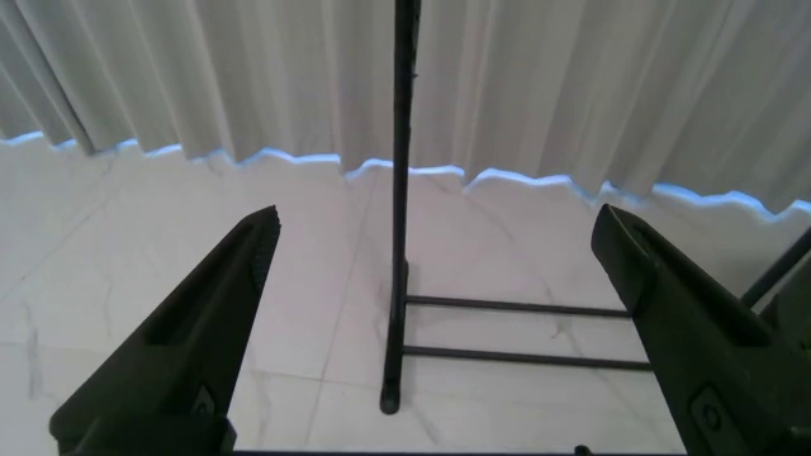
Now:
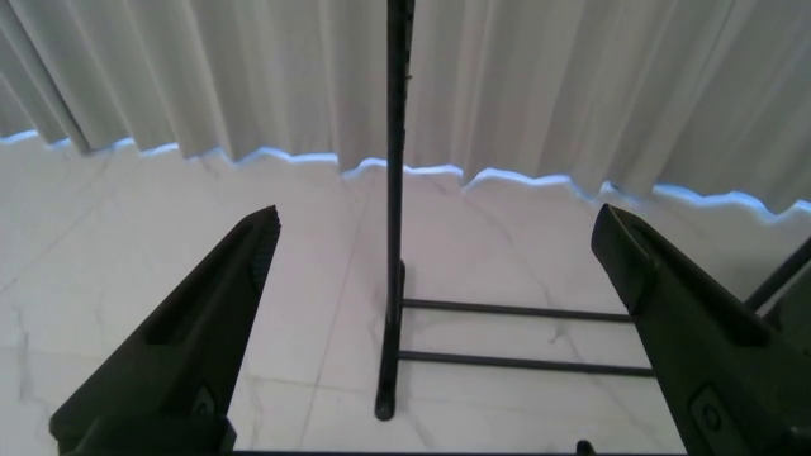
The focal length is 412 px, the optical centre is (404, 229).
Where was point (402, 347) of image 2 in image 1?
[406, 342]
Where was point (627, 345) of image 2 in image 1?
[628, 340]
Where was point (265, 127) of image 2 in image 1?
[268, 128]
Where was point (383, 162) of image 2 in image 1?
[386, 162]
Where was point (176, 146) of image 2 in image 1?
[180, 147]
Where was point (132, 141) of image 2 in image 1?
[136, 142]
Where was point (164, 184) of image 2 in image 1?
[168, 184]
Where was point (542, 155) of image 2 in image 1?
[544, 155]
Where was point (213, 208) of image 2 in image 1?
[217, 207]
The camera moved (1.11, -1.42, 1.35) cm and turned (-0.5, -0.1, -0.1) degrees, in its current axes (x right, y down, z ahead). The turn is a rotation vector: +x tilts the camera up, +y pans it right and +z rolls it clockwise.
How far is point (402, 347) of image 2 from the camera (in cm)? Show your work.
In image 1: (406, 342)
Lens distortion: small
Corrected for the turn = (406, 342) rotated by (0.5, 0.1, 0.1) degrees = (407, 338)
Parallax in y = 338 - 347 = -9 px, too small to triangulate
Estimated depth: about 92.9 cm
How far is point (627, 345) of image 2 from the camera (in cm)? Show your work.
In image 1: (628, 340)
Lens distortion: small
Corrected for the turn = (628, 340) rotated by (0.5, 0.1, 0.1) degrees = (628, 337)
Parallax in y = 337 - 345 = -8 px, too small to triangulate
Estimated depth: about 95.5 cm
